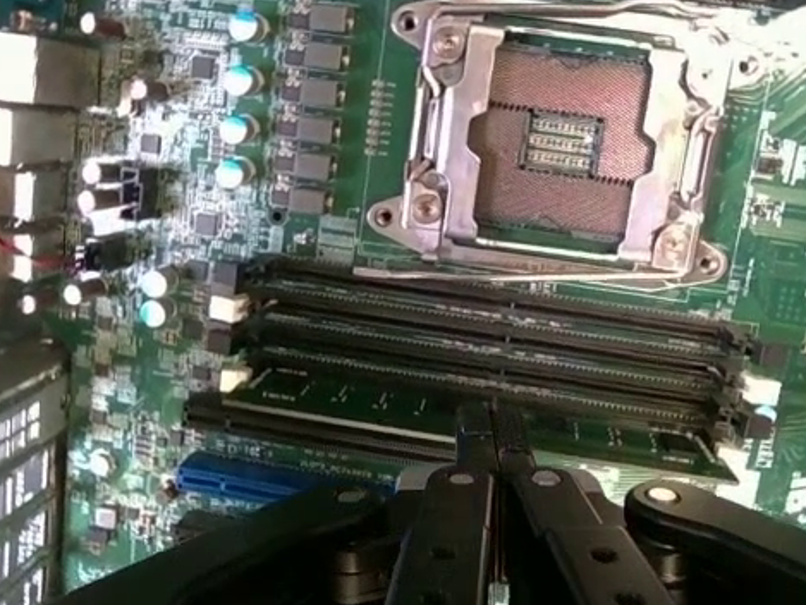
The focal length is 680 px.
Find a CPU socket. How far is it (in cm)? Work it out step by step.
Position in the image: (566, 131)
Edges: (415, 119), (711, 155)
Apparent span = √((711 - 415)² + (155 - 119)²) = 298 px
True span ≈ 8.2 cm
Distance from the camera = focal length × true span / apparent span = 680 × 8.2 / 298 = 18.7 cm
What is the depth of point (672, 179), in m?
0.183
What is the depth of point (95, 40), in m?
0.198
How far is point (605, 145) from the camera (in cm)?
18.8
